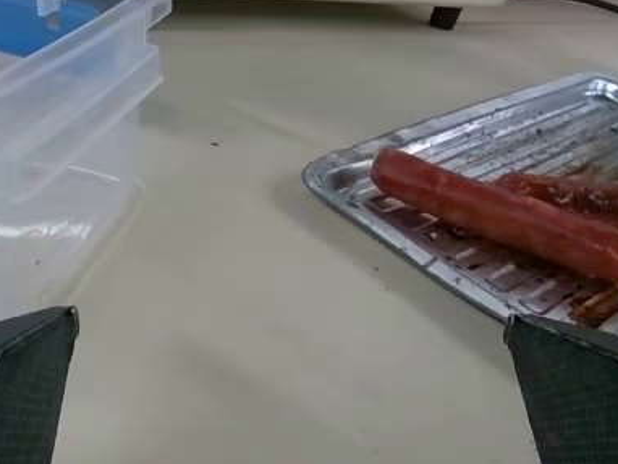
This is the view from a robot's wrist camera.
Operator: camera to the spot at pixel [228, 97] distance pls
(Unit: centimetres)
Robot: ~30.1 centimetres
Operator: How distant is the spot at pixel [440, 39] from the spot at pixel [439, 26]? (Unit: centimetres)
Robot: ~2.5 centimetres
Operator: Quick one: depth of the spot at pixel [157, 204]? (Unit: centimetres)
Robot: ~21.6 centimetres
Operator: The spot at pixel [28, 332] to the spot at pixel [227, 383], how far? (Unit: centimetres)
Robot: ~8.3 centimetres
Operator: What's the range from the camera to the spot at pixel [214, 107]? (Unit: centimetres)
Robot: ~28.8 centimetres
